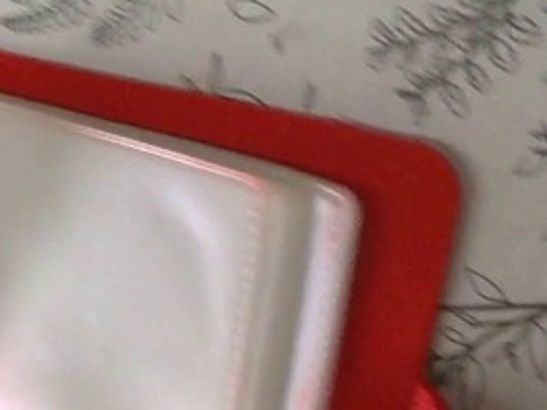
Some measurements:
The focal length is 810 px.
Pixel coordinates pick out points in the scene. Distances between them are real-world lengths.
**How far is point (477, 145) from point (417, 19)?**
0.7 in

**need distance point (243, 195) to point (529, 382)**
I get 1.7 in.

**Tell me how far into the scene point (529, 382) sits, measured from the camera.**
The camera is 4.0 in from point (529, 382).

**From where this photo was taken, how far away is point (477, 145)?**
3.9 in, roughly.

**Say which is more distant from the camera: point (125, 15) or point (529, 65).**
Point (125, 15) lies farther out.

**Distance, point (303, 125) to point (529, 65)?**
Roughly 1.1 in.

**Point (243, 195) is less than 6 in from camera, true? True or false?**
True

**Is point (417, 19) less than 3 in out from the lens? True or false?**
False

